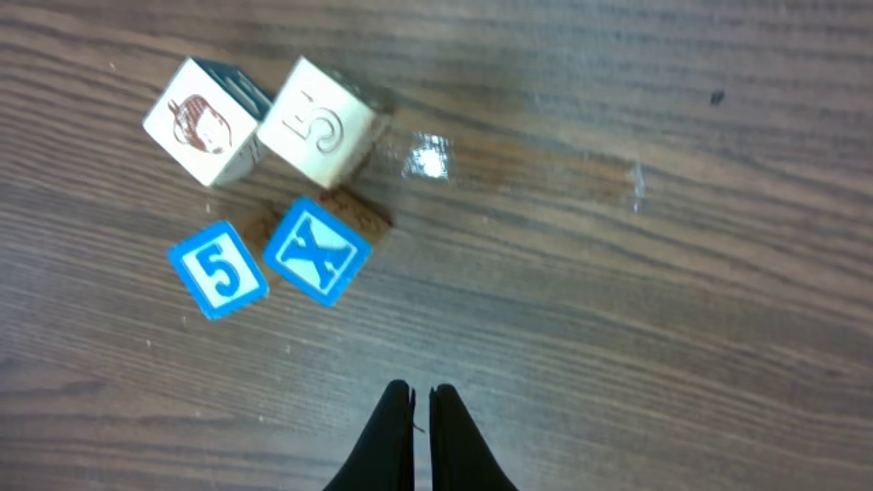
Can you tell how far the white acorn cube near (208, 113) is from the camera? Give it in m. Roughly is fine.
0.15
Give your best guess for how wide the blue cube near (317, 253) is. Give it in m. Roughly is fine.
0.03
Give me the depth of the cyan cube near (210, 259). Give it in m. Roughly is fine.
0.16
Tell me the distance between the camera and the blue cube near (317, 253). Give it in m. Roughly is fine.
0.15
